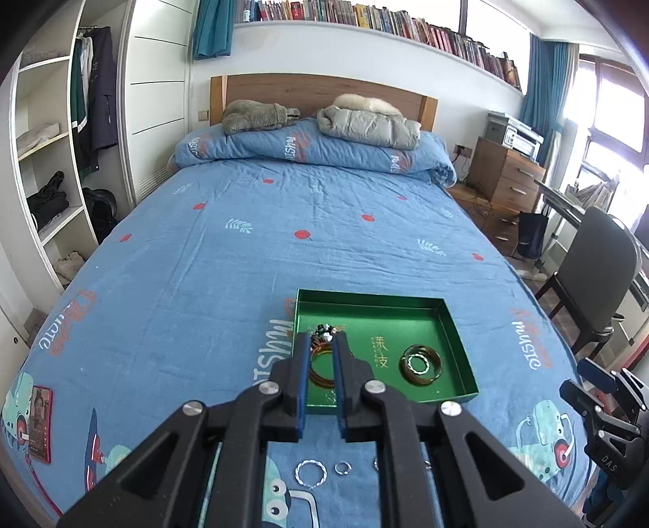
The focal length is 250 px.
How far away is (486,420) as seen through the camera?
11.69 inches

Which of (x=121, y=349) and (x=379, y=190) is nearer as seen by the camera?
(x=121, y=349)

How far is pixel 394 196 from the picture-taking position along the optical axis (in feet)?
3.232

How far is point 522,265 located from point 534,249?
38.9 centimetres

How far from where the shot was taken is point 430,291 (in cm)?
53.9

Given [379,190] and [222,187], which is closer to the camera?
[222,187]

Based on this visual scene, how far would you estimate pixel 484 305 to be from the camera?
51.9 centimetres

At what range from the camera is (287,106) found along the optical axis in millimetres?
1366

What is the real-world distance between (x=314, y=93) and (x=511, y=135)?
4.648 feet

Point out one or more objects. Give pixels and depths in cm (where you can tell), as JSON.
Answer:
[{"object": "open wardrobe", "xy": [61, 162]}, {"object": "green tray", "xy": [456, 337], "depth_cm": 40.5}, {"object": "twisted ring", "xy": [311, 473]}, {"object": "dark chair", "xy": [596, 276]}, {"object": "red phone", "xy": [41, 423]}]

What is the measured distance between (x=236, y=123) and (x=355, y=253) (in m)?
0.972

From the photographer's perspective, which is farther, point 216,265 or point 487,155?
point 487,155

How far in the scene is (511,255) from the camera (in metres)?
1.694

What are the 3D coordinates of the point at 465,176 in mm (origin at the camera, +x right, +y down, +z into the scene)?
(1183, -794, 1678)

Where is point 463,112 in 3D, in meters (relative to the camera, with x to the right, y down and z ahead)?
(1.073, -1.216, 1.358)

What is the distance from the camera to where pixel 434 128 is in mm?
1468

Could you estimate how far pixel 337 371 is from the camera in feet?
0.300

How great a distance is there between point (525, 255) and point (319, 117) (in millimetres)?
1655
